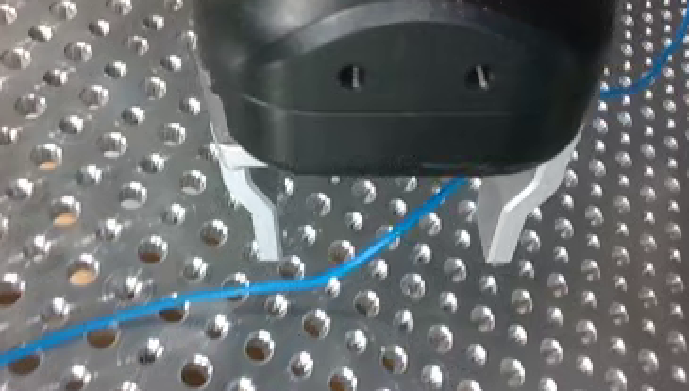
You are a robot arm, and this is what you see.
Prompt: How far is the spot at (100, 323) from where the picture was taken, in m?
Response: ~0.163m.

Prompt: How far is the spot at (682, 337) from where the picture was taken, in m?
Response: ~0.235m.

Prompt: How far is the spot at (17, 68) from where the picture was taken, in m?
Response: ~0.195m.

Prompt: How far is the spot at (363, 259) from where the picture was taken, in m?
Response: ~0.197m.

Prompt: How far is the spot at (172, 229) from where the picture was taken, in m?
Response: ~0.185m.

